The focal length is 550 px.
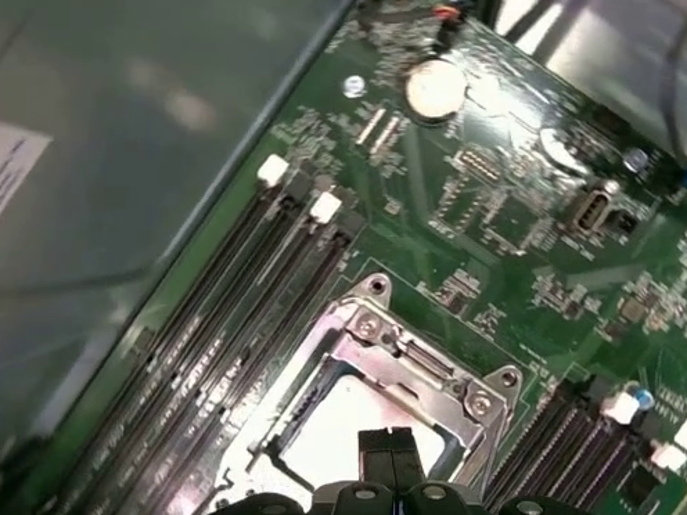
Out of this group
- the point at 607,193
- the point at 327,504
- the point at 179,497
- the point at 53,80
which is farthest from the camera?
the point at 179,497

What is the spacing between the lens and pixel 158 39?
99 mm

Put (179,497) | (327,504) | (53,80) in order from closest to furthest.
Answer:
(53,80) < (327,504) < (179,497)

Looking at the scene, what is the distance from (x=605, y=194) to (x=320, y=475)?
0.132m

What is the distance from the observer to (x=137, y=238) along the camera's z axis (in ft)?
0.512

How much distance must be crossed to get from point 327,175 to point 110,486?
0.132m

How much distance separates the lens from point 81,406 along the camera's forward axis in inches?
7.69

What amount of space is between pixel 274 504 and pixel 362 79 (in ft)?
0.448

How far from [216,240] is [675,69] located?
0.590ft

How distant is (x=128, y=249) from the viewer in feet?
0.506

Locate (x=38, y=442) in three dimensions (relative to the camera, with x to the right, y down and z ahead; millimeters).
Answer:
(-107, 65, 195)

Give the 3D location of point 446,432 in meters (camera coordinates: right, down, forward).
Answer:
(0.035, 0.059, 0.186)

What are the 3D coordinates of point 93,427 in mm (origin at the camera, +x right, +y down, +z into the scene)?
(-87, 59, 195)

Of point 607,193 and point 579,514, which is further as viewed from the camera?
point 607,193

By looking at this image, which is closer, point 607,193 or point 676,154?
point 607,193

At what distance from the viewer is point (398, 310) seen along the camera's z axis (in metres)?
0.192

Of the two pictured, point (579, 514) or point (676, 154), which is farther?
point (676, 154)

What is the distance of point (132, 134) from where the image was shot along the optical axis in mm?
113

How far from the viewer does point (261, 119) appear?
18.4 centimetres

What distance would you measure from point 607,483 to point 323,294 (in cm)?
11.6

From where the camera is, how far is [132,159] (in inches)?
4.75

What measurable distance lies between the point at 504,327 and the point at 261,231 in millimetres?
90

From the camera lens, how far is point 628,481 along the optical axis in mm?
185
